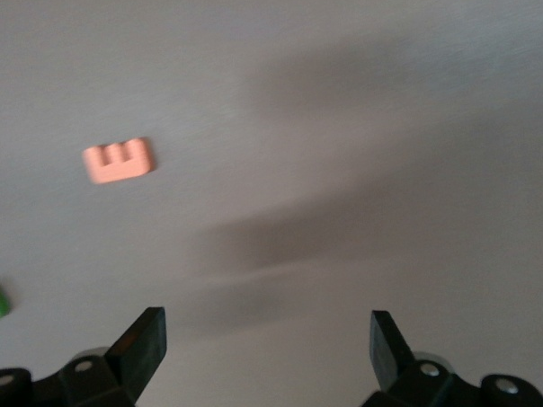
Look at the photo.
Laterally, the orange letter lies away from the gripper tips by 8.3 cm left.
The remaining forward travel before the fingers are even with the orange letter is 3.3 cm.
In the gripper's frame, the orange letter sits relative to its pointing line, up or down, at 7.9 cm up.
